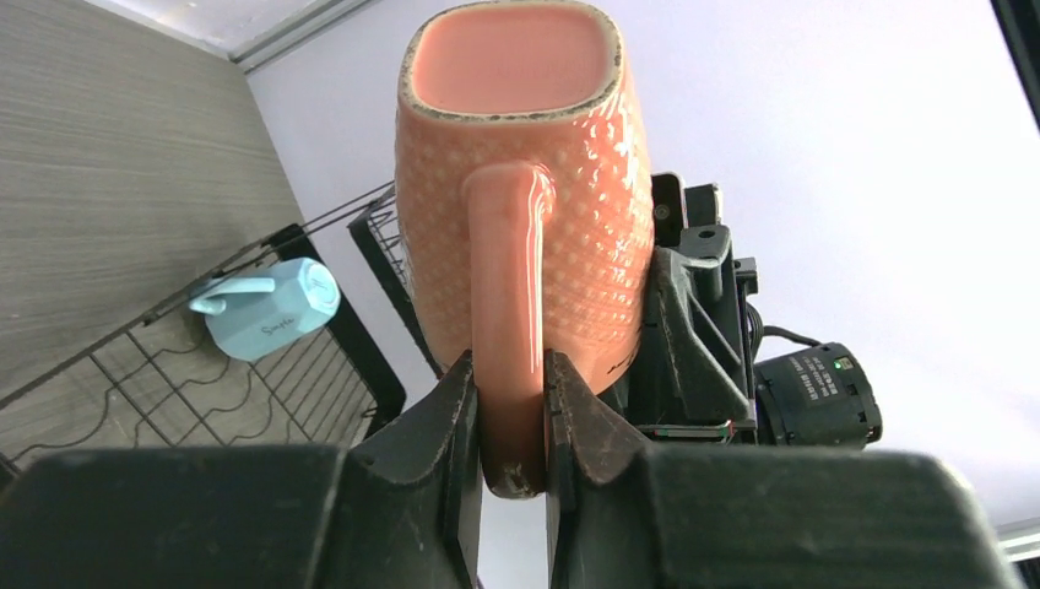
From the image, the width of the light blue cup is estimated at 3.0 inches.
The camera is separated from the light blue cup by 19.7 inches.
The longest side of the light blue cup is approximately 4.9 inches.
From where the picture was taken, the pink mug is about 4.1 inches away.
